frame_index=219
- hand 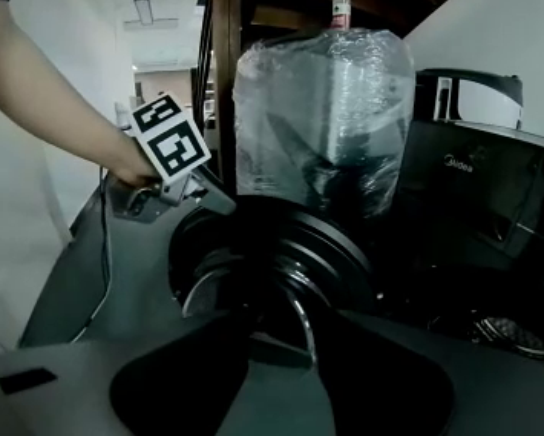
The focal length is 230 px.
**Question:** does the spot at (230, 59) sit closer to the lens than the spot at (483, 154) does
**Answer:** No.

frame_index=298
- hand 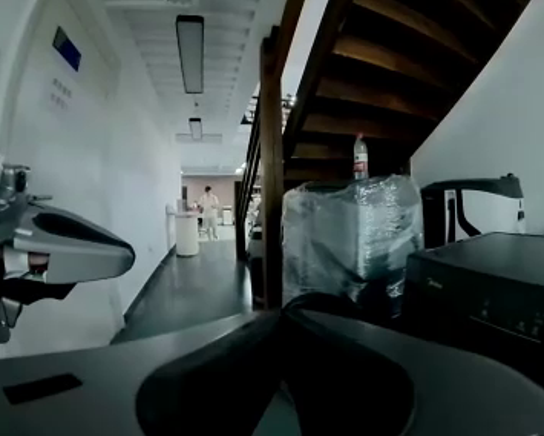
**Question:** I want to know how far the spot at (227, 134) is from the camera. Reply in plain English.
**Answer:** Roughly 424.4 cm from the viewpoint.

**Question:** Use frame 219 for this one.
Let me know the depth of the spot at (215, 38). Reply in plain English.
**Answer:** 112.7 cm.

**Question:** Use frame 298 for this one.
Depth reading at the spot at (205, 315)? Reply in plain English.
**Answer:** Close to 197.9 cm.

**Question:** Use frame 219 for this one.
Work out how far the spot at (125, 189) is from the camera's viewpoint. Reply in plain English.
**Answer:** I'd say 28.8 cm.

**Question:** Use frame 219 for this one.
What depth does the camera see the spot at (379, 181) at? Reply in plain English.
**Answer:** 74.5 cm, roughly.

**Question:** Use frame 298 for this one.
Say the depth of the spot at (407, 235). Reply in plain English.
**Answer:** The depth is 91.2 cm.

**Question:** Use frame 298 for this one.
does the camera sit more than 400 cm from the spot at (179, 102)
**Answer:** No.

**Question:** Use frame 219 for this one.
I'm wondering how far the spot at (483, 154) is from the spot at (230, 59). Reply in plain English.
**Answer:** That's roughly 139.2 cm.

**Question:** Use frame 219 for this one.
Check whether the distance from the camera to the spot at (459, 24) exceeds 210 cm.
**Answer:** No.

